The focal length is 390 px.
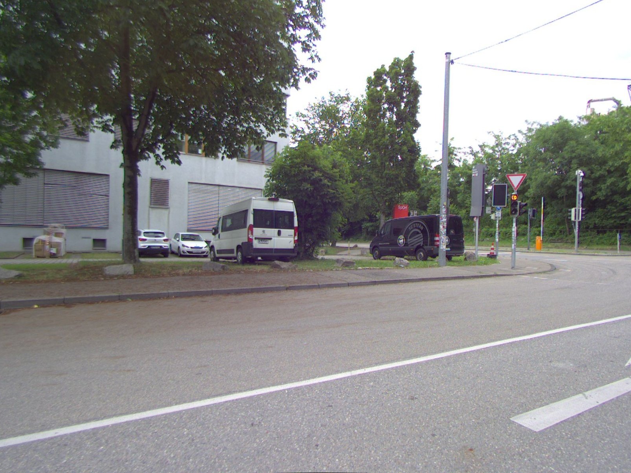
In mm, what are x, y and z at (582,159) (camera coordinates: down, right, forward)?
(-7546, 27335, 39240)

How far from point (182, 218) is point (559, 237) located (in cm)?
3686

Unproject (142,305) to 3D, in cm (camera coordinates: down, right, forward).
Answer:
(132, -345, 782)

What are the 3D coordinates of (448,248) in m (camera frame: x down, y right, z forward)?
(0.59, 6.52, 18.89)

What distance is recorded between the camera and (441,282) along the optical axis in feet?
38.9

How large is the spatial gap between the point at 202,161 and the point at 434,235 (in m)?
18.2

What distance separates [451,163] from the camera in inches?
2308

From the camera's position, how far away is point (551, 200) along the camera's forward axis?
1546 inches

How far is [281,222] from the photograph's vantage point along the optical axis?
1464 cm

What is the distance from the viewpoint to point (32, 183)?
23.9m

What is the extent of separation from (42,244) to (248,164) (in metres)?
14.9

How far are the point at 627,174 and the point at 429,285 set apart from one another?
3146 centimetres

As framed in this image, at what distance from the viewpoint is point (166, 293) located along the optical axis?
8962 mm

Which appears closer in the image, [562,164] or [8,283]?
[8,283]

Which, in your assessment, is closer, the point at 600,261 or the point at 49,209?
the point at 600,261

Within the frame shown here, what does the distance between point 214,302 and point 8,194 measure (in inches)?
882

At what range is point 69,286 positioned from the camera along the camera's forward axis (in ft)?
29.4

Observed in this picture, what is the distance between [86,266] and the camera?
38.2ft

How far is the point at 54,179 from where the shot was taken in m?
24.5

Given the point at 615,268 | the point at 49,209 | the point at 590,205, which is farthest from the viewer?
the point at 590,205

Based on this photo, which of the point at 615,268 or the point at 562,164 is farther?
the point at 562,164

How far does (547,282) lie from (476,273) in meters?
2.64

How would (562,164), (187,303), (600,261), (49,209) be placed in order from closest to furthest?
(187,303) → (600,261) → (49,209) → (562,164)
